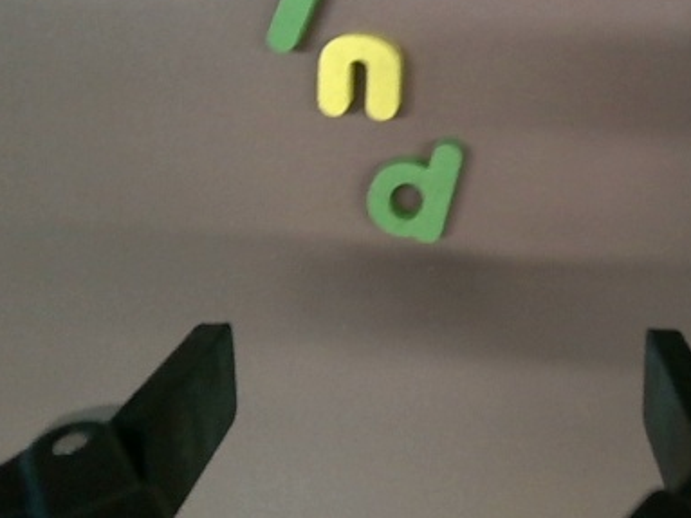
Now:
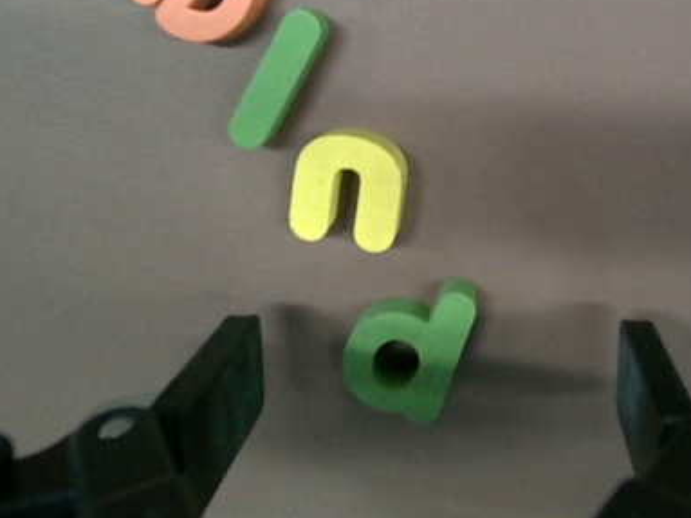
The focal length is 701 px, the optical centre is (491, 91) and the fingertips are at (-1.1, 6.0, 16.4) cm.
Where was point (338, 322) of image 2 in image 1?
[361, 174]
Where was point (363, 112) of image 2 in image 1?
[365, 18]
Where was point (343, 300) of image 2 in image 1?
[363, 158]
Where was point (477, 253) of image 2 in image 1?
[460, 118]
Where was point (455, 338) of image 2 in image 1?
[448, 178]
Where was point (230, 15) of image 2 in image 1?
out of view
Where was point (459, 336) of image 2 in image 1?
[451, 176]
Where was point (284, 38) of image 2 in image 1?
out of view
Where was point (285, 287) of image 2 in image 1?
[319, 153]
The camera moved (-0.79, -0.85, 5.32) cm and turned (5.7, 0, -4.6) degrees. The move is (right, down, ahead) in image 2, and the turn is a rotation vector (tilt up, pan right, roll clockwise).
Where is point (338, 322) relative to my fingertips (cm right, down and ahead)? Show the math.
In image 1: (361, 174)
Lens distortion: small
Without the rotation = (361, 174) rotated by (-5.7, 0, 4.6) degrees = (350, 235)
Parallax in y = 235 − 322 = -87 px
Pixels from centre = 235 − 91 = 144 px
Depth = (focal length × move down − pixels from centre × move ahead) / parallax = (701 × (-0.85) − 144 × 5.32) / (-87) = (-595.85 − 766.08) / (-87) = -1361.93 / (-87) = 15.7 cm
Right of the camera = (x − centre x) × depth / focal length = (338 − 491) × 15.7 / 701 = -3.4 cm
Down from the camera = (y − centre y) × depth / focal length = (322 − 91) × 15.7 / 701 = 5.2 cm
From the fingertips = (right, down, depth) − fingertips = (-3.4, 5.2, 15.7) − (-1.1, 6.0, 16.4) = (-2.3, -0.8, -0.7) cm
Would the fingertips close on that exact spot? maybe
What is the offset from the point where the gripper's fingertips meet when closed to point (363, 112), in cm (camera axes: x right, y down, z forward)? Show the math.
In image 1: (365, 18)
Lens distortion: small
Without the rotation = (365, 18) rotated by (-5.7, 0, 4.6) degrees = (369, 78)
Parallax in y = 78 − 112 = -34 px
Pixels from centre = 78 − 91 = -13 px
Depth = (focal length × move down − pixels from centre × move ahead) / parallax = (701 × (-0.85) − (-13) × 5.32) / (-34) = (-595.85 − (-69.16)) / (-34) = -526.69 / (-34) = 15.5 cm
Right of the camera = (x − centre x) × depth / focal length = (363 − 491) × 15.5 / 701 = -2.8 cm
Down from the camera = (y − centre y) × depth / focal length = (112 − 91) × 15.5 / 701 = 0.5 cm
From the fingertips = (right, down, depth) − fingertips = (-2.8, 0.5, 15.5) − (-1.1, 6.0, 16.4) = (-1.7, -5.5, -0.9) cm
Would the fingertips close on that exact spot? no
